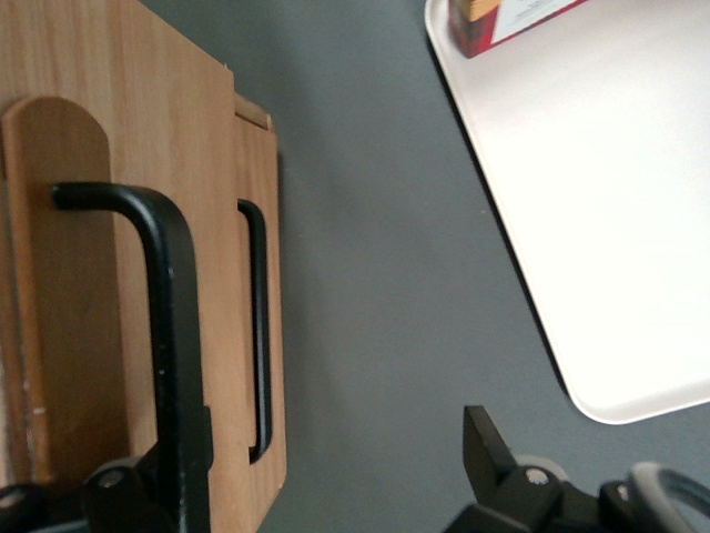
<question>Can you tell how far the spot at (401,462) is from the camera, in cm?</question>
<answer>39.3 centimetres.</answer>
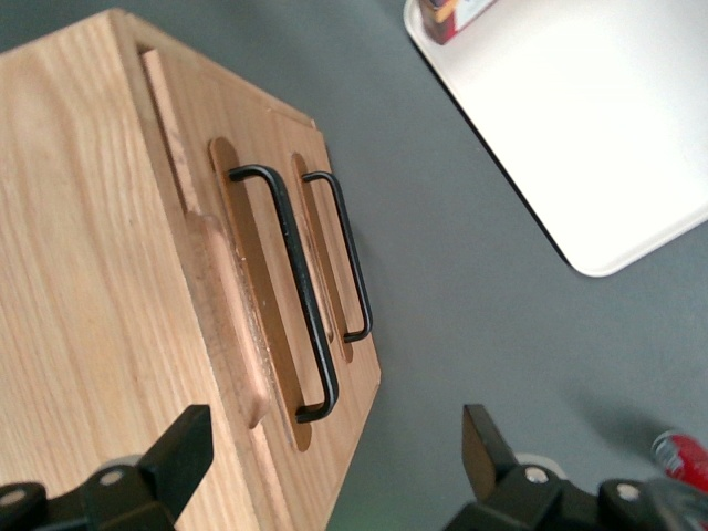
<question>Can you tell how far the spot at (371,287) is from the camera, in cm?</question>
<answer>54.5 centimetres.</answer>
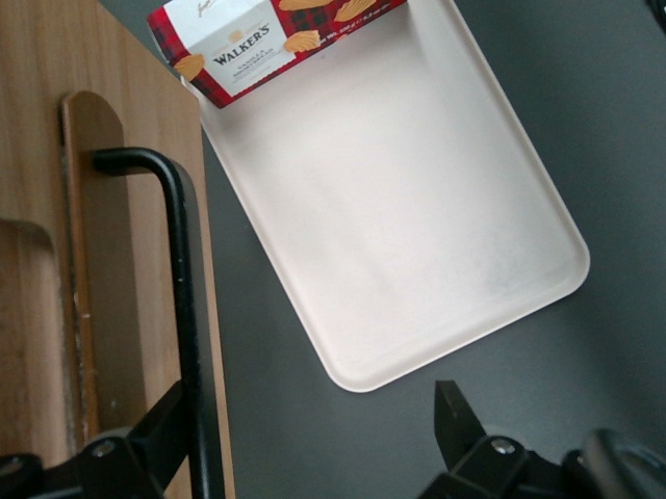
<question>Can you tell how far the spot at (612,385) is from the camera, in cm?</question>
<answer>37.4 centimetres.</answer>
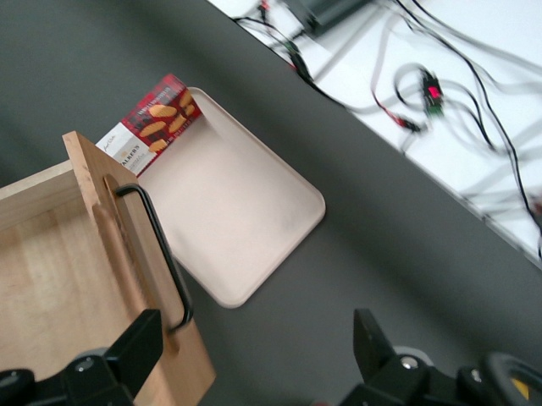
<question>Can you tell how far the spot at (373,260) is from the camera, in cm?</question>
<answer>59.3 centimetres.</answer>
